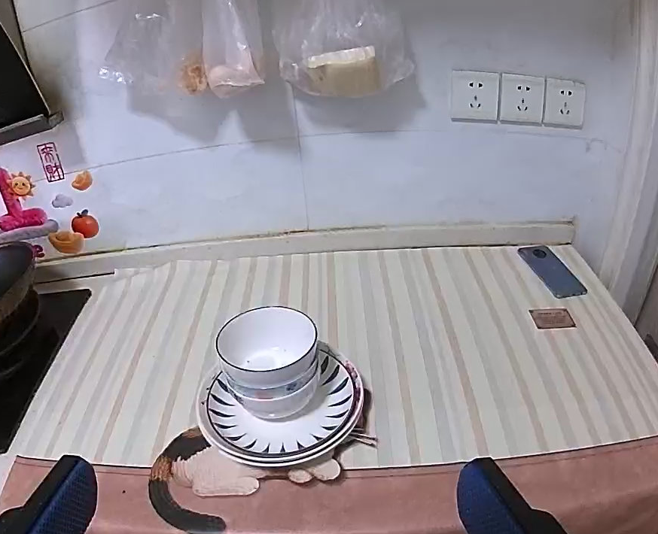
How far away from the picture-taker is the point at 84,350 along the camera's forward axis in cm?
67.1

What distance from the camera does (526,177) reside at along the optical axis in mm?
799

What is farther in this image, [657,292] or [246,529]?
[657,292]

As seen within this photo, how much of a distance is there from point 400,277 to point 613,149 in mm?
497

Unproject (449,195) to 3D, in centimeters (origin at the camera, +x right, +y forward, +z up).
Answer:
(21.7, 81.9, 13.2)

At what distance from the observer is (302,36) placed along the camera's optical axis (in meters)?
0.599

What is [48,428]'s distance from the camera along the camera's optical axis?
0.534 m

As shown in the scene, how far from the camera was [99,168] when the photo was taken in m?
0.752

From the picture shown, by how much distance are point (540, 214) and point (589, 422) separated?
0.452 m

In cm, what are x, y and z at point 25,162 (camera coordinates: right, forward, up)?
(-55.1, 72.5, 21.4)

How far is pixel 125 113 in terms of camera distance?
702mm

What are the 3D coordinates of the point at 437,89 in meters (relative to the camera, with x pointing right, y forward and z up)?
(0.178, 0.709, 0.289)

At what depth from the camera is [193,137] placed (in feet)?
2.420

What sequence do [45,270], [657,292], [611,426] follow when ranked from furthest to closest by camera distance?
[45,270] → [657,292] → [611,426]

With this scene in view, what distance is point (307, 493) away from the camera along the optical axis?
45.7 centimetres

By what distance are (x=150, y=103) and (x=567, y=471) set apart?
79.0cm

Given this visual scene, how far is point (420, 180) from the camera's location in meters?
0.803

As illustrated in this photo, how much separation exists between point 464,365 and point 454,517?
0.224 metres

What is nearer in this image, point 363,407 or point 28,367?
point 363,407

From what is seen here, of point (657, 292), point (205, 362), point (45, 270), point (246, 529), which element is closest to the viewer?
point (246, 529)

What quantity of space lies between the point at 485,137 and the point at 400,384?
0.449m

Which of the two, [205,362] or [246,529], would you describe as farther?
[205,362]

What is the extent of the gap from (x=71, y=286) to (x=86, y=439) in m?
0.418
